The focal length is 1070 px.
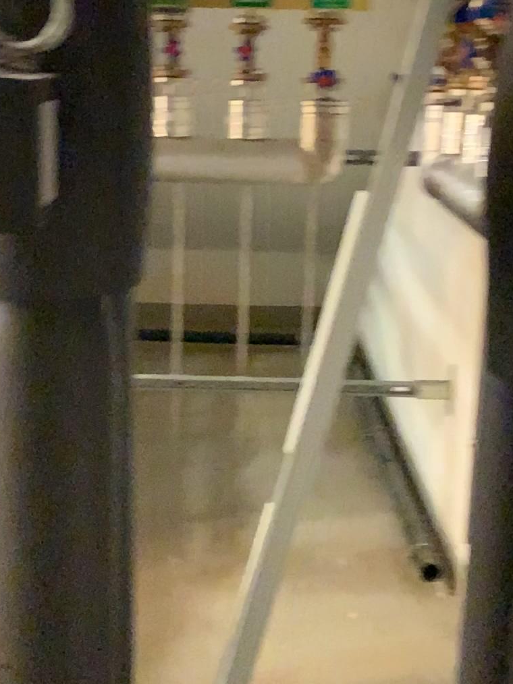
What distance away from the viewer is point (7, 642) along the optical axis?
1.23m

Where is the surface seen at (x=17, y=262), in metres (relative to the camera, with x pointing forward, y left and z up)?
(1.02, 0.23, 0.08)

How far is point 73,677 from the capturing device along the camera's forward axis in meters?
1.28

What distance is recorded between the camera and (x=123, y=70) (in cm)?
108

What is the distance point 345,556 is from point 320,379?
1.41 meters

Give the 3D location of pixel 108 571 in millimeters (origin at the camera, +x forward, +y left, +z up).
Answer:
(1291, 177, -275)

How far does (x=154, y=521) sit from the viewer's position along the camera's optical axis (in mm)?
3597

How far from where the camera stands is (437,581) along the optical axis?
10.8 feet

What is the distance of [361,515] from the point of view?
3645 millimetres

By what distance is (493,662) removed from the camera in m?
1.56

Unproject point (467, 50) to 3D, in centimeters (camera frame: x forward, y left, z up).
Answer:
(203, -40, 55)

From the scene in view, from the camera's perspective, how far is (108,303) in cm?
124

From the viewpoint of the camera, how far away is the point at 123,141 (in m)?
1.10

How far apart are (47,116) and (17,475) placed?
17.3 inches
